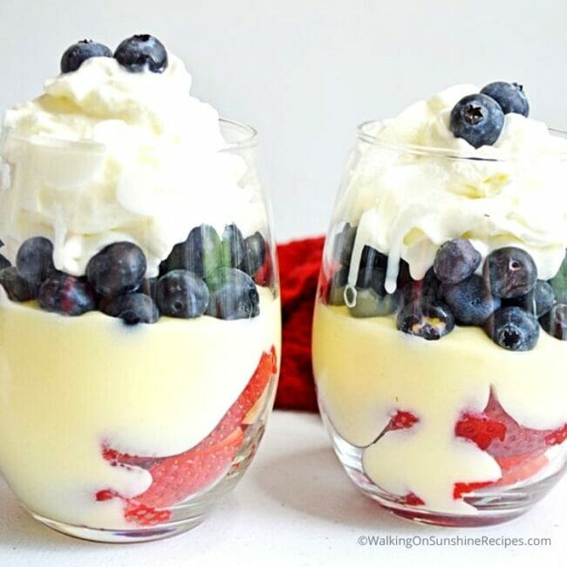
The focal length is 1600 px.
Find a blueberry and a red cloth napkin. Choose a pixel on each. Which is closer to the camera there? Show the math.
Blueberry: at (117, 269), depth ~ 43.6 cm
Red cloth napkin: at (298, 322), depth ~ 63.2 cm
Comparison: 43.6 < 63.2
Closer: blueberry
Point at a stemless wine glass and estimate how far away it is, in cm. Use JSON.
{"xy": [446, 331], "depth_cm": 46.6}
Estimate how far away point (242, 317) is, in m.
0.463
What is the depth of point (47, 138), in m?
0.447
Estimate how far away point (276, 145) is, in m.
0.817
